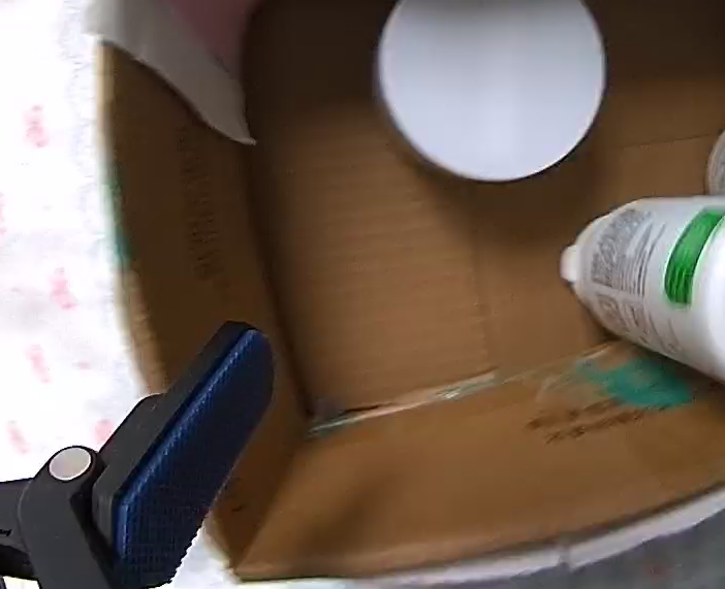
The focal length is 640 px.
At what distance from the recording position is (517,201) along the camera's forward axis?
8.67 inches

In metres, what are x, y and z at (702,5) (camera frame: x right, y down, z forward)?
(0.130, -0.111, 0.203)

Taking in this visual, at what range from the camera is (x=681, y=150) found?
21.5 centimetres

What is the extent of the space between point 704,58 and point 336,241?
15.7 cm

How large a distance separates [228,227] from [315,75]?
2.50 inches

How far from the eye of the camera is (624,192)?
8.63 inches

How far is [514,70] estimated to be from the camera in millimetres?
171

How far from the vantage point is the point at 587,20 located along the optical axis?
6.65 inches

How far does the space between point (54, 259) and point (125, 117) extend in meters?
0.125

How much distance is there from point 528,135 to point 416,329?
0.083 m

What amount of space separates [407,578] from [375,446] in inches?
2.21

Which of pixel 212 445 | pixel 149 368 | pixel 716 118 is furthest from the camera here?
pixel 716 118

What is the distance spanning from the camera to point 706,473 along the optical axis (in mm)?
139

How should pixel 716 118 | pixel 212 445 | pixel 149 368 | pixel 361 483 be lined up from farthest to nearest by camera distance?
pixel 716 118, pixel 361 483, pixel 149 368, pixel 212 445

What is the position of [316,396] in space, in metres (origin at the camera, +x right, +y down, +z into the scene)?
(-0.018, 0.037, 0.230)

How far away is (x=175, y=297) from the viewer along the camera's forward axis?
0.480 ft

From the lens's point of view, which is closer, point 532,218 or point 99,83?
point 99,83

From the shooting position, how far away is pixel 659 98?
0.694 feet

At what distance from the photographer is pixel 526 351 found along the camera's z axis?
9.06 inches

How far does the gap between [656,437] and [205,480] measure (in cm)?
11.8

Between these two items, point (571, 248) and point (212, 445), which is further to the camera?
point (571, 248)

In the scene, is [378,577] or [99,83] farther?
[378,577]

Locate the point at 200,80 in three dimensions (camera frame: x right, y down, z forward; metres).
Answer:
(-0.046, -0.055, 0.164)
